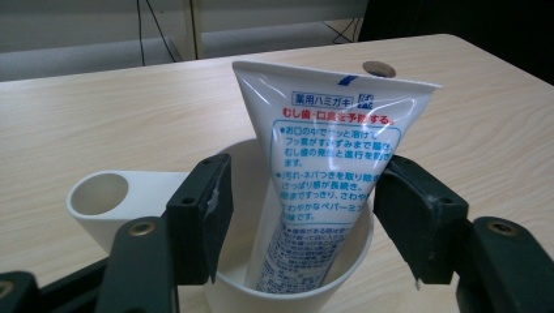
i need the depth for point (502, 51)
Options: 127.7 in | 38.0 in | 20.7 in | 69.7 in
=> 38.0 in
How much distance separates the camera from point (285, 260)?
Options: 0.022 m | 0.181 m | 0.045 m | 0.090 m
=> 0.090 m
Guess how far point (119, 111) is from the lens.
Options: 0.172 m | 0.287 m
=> 0.287 m
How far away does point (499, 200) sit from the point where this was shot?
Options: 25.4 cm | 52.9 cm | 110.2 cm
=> 25.4 cm
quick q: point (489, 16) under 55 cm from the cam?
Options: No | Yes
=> No
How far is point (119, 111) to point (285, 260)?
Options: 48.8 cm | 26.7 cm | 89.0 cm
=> 26.7 cm
